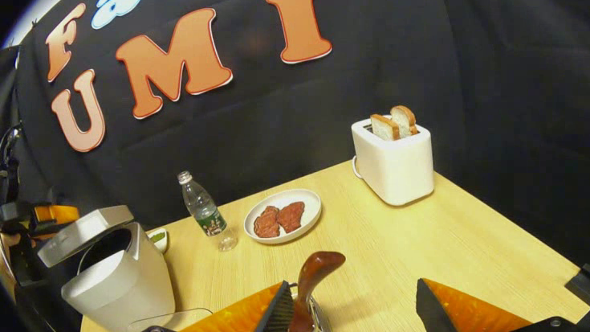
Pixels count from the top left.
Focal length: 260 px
### Give me the depth of the point at 360,259.
around 40.5 centimeters

### Compare the depth of the point at 366,235 and the point at 239,102; which is closer to the camera?
the point at 366,235

### How far into the scene is the point at 488,280, counting from the camera?
around 25.2 centimeters

### how much deeper in the frame is the point at 421,47 than the point at 531,116
around 23.2 centimeters

